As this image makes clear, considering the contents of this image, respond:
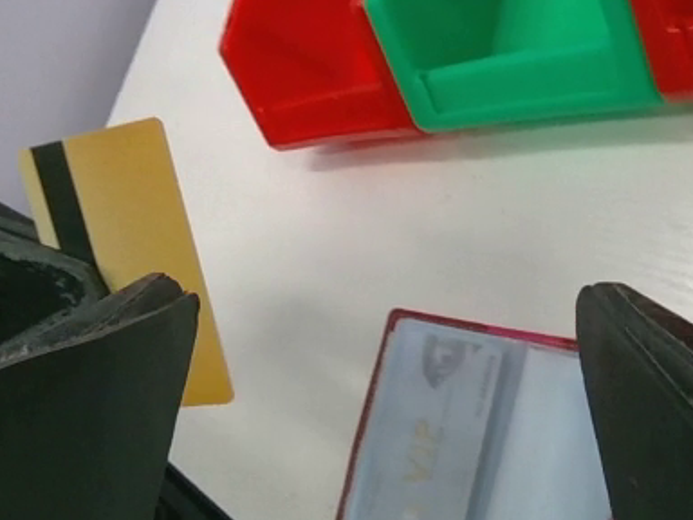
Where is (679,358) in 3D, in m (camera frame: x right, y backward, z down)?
(0.043, -0.099, 0.013)

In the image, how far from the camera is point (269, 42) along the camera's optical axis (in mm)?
436

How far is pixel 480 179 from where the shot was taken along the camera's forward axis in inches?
14.16

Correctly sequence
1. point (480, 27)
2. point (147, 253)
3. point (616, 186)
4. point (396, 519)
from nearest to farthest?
point (147, 253) → point (616, 186) → point (396, 519) → point (480, 27)

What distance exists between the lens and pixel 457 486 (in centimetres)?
31.5

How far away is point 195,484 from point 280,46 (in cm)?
25.5

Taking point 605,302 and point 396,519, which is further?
point 396,519

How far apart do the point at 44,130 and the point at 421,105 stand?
511mm

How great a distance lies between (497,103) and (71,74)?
21.49 inches

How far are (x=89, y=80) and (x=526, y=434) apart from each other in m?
0.606

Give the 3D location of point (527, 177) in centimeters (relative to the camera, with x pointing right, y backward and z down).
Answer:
(8.1, -34.1, -3.7)

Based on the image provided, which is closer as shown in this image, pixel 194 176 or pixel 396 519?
pixel 396 519

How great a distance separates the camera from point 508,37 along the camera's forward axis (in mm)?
370

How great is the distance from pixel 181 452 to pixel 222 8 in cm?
34.4

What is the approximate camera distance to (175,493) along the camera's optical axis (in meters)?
0.468

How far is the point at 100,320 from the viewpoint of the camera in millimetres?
119

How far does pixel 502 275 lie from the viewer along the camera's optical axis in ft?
1.104

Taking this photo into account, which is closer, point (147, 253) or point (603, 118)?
point (147, 253)

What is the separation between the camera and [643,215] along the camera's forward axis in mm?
293

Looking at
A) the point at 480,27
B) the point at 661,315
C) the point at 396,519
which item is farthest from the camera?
the point at 480,27

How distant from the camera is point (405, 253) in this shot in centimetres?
38.5

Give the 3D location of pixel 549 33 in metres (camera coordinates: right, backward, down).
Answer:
(0.095, -0.351, -0.105)
